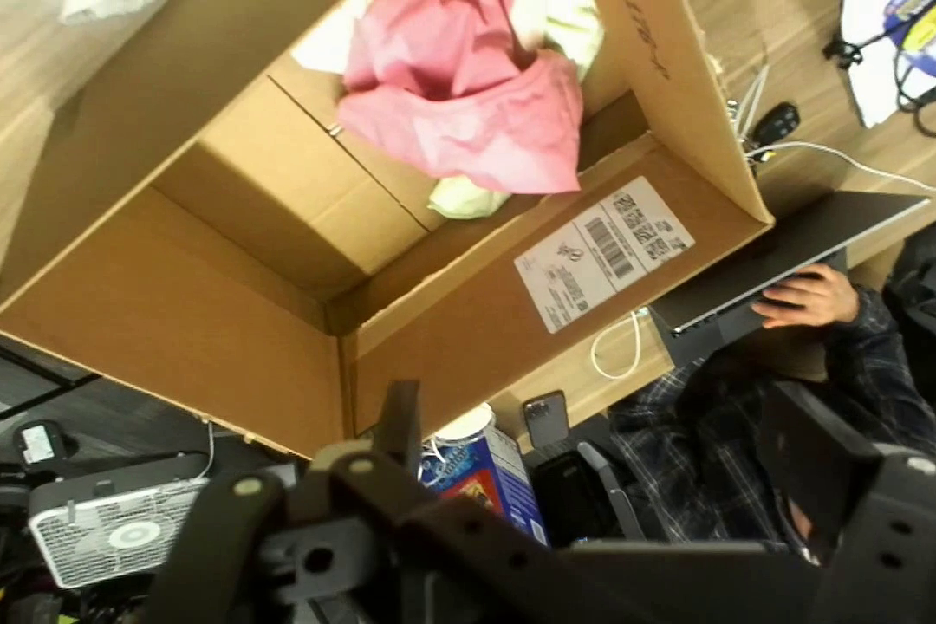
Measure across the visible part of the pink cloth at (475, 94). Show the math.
Actual size ~ 21.9 cm
Edge pixels: (347, 89), (580, 99)
Size in pixels = sqrt((580 - 347)**2 + (99 - 89)**2) = 233 px
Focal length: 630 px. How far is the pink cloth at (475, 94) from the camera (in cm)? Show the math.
Depth = focal length * actual size / size in pixels = 630 * 21.9 / 233 = 59.2 cm
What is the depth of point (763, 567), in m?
0.09
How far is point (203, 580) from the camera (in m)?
0.09
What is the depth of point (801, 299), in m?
0.90
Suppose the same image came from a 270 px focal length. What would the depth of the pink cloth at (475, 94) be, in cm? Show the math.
Depth = focal length * actual size / size in pixels = 270 * 21.9 / 233 = 25.4 cm
